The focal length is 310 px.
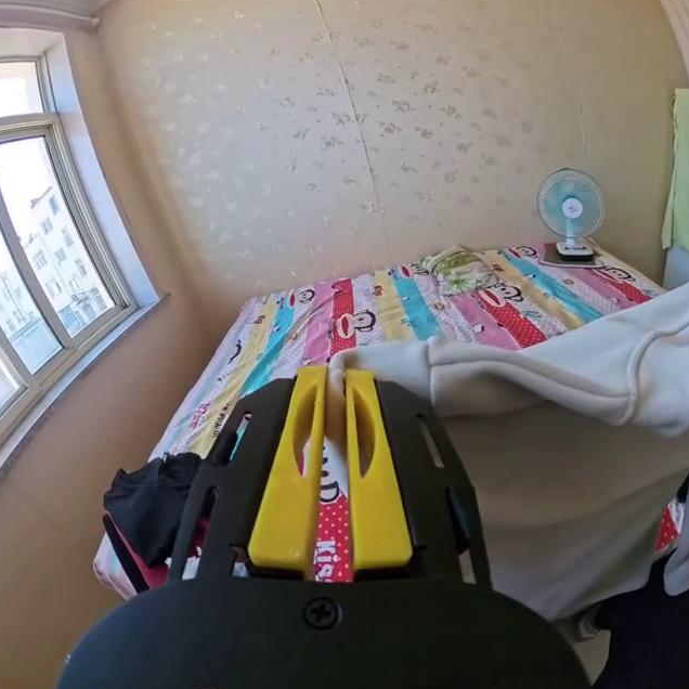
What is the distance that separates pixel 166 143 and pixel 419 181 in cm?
144.4

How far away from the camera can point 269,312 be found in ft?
5.411

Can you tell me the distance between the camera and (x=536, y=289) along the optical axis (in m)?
1.177

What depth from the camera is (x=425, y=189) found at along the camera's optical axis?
1494 millimetres

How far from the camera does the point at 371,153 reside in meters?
1.422

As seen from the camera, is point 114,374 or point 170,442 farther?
point 114,374

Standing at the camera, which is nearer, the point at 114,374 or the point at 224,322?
the point at 114,374

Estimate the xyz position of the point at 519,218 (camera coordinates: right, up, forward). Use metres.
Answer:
(0.982, 0.728, 1.502)

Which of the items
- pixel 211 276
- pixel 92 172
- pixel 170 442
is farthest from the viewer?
pixel 211 276

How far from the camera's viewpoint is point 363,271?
1763 mm

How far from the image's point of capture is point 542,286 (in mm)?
1183

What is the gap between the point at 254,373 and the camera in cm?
115.4

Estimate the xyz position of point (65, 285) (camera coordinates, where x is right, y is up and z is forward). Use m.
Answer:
(-1.507, 0.365, 1.235)

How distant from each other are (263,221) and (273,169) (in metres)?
0.299

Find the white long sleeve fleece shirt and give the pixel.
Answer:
(592, 452)

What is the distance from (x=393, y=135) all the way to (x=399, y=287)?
795 millimetres

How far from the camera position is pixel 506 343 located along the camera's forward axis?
0.930 metres

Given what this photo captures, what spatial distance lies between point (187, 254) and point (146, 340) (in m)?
0.628
